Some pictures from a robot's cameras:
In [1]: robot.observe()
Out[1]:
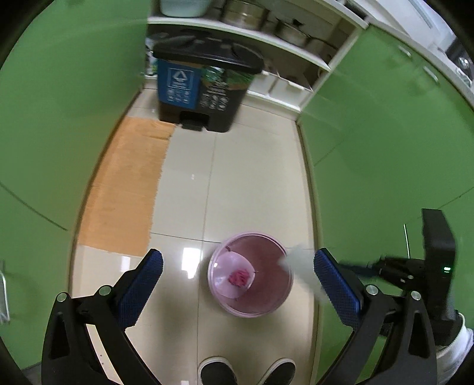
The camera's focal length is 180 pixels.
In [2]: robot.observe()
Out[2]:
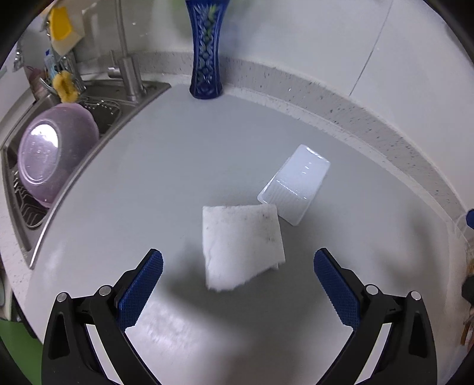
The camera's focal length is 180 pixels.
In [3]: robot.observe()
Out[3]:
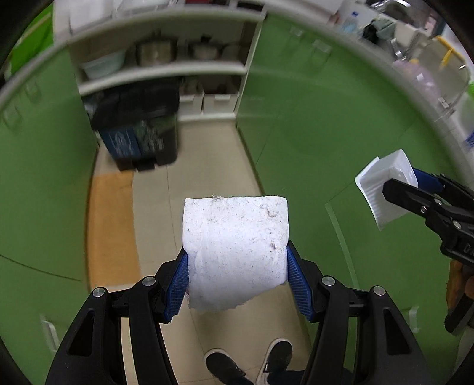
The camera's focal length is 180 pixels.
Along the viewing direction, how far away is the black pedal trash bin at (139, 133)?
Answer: roughly 658 millimetres
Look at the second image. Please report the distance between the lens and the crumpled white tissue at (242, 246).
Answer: roughly 146 millimetres
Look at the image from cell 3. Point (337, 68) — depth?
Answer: roughly 313 millimetres
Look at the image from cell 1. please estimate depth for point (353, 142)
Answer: roughly 557 millimetres
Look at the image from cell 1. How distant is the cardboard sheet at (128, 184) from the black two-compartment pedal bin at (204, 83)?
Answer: roughly 463 millimetres
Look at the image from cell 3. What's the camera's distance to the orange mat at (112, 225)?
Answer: roughly 720 millimetres
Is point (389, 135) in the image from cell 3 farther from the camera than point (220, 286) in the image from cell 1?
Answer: no
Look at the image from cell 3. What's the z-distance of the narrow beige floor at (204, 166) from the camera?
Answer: roughly 971 millimetres
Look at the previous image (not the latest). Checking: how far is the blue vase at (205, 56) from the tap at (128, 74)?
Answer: roughly 146 millimetres
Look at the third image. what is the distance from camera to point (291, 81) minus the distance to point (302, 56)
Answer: roughly 99 millimetres
